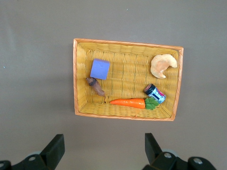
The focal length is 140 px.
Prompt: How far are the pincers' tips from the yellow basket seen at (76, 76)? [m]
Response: I estimate 0.364 m.

